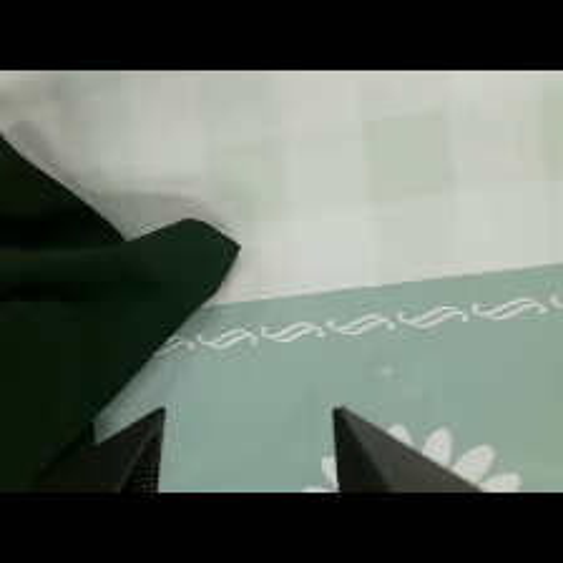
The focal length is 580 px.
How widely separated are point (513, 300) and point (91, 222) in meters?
0.23

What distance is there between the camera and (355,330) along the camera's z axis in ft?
1.00

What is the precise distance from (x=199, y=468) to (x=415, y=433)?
0.12 meters

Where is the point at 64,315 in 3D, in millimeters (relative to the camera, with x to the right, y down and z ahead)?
(-101, 1, 323)

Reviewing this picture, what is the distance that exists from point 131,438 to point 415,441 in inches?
7.55

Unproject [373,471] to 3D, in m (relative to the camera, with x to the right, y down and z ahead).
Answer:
(0.034, 0.042, 0.154)

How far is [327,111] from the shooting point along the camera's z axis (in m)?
0.29

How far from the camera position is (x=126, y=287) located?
0.31m

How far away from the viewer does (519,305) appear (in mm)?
288

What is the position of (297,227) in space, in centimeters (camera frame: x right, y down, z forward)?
(2.8, -4.5, 30.4)

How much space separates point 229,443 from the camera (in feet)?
1.08

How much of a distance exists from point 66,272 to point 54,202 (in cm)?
4.0

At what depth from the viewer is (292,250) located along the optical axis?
1.005ft

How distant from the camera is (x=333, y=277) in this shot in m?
0.30

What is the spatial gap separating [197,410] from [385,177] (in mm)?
163

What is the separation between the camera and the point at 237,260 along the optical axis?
0.31 metres

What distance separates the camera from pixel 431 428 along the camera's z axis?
0.30 m

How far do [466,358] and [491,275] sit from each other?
0.04m
